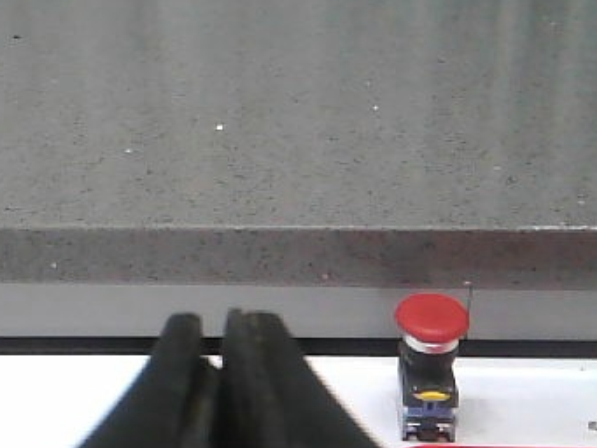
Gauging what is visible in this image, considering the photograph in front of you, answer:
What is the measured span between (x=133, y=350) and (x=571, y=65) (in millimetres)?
459

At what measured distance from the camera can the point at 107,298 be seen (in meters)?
0.545

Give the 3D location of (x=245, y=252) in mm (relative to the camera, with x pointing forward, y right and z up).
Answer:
(524, -32, -18)

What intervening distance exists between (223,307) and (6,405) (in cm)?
14.5

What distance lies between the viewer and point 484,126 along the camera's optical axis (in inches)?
25.50

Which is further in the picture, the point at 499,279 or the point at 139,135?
the point at 139,135

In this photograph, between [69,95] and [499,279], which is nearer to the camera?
[499,279]

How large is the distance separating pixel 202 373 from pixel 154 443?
0.98 inches

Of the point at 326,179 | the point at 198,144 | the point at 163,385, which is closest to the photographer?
the point at 163,385

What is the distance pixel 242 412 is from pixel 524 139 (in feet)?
1.831

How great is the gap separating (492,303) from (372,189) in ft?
0.333

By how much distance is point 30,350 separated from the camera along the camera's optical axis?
56.5 cm

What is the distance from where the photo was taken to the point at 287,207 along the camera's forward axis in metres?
0.539

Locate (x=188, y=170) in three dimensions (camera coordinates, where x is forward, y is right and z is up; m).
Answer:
(0.584, -0.076, 0.037)

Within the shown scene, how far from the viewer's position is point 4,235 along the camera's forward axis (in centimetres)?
51.8

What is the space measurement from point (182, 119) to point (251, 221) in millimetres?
176

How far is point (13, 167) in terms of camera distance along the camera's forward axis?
592 millimetres

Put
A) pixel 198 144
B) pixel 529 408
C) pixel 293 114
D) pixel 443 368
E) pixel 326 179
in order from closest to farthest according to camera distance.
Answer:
pixel 443 368, pixel 529 408, pixel 326 179, pixel 198 144, pixel 293 114

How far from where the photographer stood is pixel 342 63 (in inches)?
30.80

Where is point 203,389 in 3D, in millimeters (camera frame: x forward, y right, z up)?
(106, -12, -20)

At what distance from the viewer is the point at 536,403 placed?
52.7 centimetres

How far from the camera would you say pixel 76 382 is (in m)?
0.538

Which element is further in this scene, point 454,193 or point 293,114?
point 293,114
